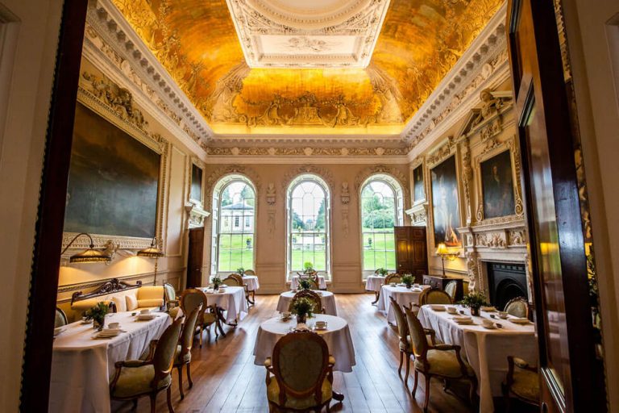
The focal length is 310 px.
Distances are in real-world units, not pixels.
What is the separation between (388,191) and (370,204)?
90 cm

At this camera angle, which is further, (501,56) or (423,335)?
(501,56)

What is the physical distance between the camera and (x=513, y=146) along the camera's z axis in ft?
18.2

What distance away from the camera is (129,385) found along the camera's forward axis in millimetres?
3006

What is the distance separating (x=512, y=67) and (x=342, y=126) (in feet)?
35.0

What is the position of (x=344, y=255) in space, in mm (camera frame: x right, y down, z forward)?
(1277, 1777, 11422)

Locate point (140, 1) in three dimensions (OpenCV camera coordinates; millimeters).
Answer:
(-3413, -4146, 6336)

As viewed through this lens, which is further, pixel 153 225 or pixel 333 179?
pixel 333 179

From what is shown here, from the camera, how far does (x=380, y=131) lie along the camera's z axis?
11.9 metres

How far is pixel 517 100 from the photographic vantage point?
58.4 inches

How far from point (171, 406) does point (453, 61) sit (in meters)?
8.52

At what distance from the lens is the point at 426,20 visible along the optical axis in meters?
7.50

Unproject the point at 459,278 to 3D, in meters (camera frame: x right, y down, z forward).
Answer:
(3.72, 1.78, 7.75)

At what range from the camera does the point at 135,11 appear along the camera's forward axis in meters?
6.28

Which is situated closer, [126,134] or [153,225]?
[126,134]

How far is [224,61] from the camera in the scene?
32.1 ft

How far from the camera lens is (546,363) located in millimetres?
1284

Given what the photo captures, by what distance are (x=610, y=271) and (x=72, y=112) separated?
177cm

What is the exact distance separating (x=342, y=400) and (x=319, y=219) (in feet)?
29.0

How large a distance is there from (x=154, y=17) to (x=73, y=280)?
18.3 feet

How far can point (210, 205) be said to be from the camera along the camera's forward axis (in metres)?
11.5

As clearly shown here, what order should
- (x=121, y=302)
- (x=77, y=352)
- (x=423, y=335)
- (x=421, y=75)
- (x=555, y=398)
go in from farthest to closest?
(x=421, y=75)
(x=121, y=302)
(x=423, y=335)
(x=77, y=352)
(x=555, y=398)

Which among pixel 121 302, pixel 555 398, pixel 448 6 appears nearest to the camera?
pixel 555 398
